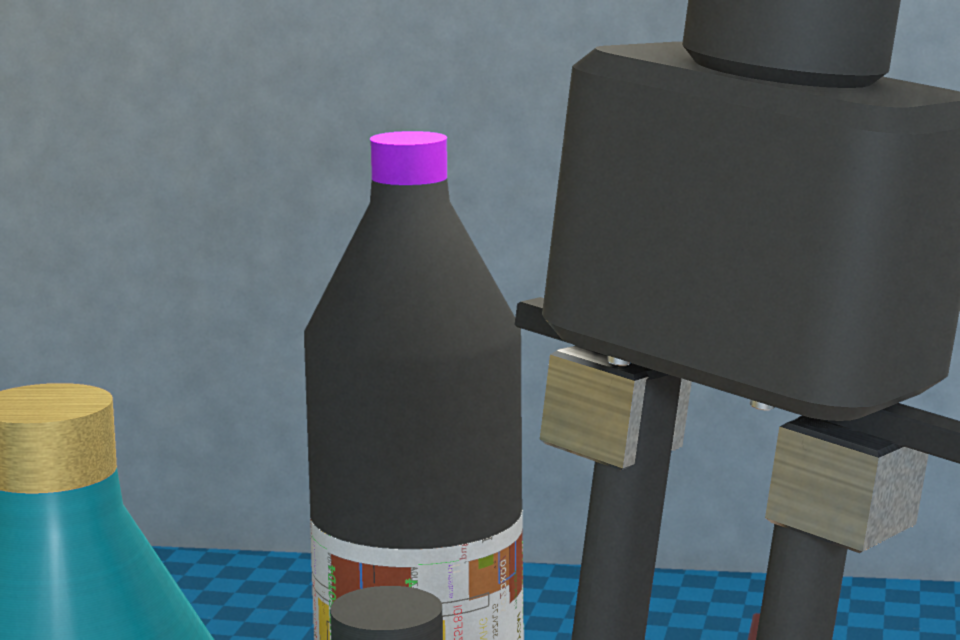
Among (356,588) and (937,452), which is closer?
(937,452)

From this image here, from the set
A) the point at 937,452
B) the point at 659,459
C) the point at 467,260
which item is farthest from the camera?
the point at 467,260

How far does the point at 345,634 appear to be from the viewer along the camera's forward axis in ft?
1.69

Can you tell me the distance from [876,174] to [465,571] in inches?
17.58

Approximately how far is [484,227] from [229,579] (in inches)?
29.92

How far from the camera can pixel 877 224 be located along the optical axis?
36.0cm

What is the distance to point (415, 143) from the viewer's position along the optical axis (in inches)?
29.98

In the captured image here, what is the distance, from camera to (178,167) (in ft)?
11.13

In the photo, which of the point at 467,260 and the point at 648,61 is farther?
the point at 467,260

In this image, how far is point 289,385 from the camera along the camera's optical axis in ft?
11.37

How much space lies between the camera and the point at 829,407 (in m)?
0.37

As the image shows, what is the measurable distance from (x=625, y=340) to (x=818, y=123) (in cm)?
6.2

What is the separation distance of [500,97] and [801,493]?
9.575 feet

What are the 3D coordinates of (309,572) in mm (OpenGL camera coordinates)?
(-300, -444, -3450)

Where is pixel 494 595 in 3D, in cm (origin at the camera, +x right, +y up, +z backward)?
(0.6, -11.1, -79.1)

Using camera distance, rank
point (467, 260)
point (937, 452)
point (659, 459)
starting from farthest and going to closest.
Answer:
point (467, 260) → point (659, 459) → point (937, 452)

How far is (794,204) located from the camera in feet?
1.20

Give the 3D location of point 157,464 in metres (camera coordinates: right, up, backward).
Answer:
(-0.582, -0.261, -3.540)

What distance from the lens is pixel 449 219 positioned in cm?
77.2

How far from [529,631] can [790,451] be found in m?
2.84

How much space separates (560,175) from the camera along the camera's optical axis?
40.2 centimetres

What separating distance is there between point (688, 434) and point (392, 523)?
264.4 cm
